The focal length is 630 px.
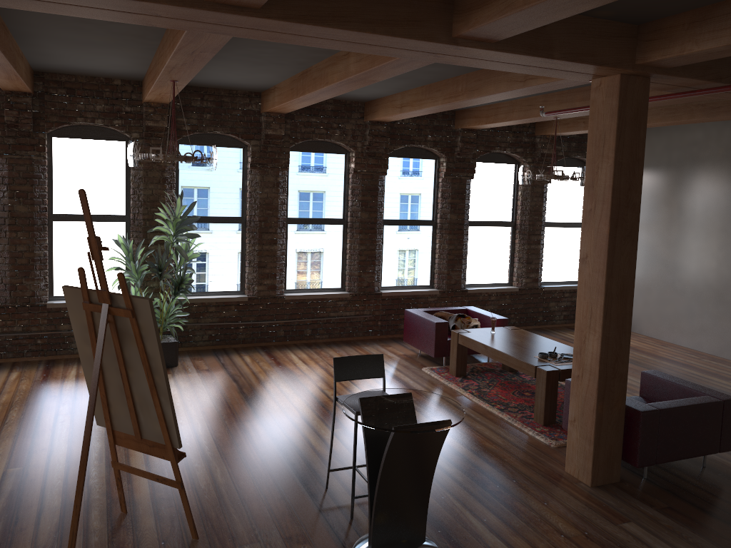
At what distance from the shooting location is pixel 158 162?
18.2 feet

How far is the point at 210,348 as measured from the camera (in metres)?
8.35

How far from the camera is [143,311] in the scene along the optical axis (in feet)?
11.3

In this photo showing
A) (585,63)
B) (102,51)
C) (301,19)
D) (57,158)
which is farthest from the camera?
(57,158)

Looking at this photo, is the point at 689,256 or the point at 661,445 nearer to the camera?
the point at 661,445

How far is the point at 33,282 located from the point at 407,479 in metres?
5.71

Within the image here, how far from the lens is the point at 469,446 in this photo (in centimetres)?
549

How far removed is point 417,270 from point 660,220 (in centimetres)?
390

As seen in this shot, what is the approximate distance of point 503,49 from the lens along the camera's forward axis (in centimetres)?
398

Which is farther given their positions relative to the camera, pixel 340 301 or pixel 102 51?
pixel 340 301

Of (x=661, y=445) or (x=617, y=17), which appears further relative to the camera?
(x=661, y=445)

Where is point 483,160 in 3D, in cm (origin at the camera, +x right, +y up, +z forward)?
(185, 131, 991)

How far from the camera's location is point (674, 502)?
461 centimetres

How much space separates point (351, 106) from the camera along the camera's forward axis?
28.8 feet

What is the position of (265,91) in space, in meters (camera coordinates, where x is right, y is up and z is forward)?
(-1.26, 1.95, 8.03)

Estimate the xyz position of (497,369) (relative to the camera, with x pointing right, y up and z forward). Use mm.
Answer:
(1626, -1547, 7809)

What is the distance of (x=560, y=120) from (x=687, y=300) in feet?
10.8

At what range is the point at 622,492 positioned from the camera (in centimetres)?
473

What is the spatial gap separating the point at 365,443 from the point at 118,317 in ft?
5.30

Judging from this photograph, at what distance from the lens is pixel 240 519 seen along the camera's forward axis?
4161 mm

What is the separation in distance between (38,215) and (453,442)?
5.42 m

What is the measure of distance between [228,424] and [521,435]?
2.67 m

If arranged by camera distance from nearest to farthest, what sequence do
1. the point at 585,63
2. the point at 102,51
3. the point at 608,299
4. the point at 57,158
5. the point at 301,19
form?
the point at 301,19 < the point at 585,63 < the point at 608,299 < the point at 102,51 < the point at 57,158
